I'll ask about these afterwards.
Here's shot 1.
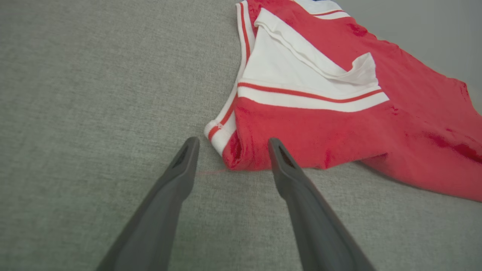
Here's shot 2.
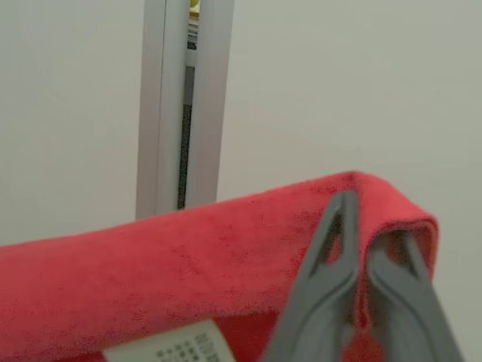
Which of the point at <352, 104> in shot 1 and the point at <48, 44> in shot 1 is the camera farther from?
the point at <352, 104> in shot 1
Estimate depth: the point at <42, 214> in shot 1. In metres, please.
0.085 m
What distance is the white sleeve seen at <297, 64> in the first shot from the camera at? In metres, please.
0.169 m
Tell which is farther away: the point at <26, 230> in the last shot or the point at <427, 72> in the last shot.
the point at <26, 230> in the last shot
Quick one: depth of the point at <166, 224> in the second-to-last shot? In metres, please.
0.065 m
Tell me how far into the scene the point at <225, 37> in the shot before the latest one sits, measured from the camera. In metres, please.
0.172 m
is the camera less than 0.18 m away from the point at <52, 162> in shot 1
yep
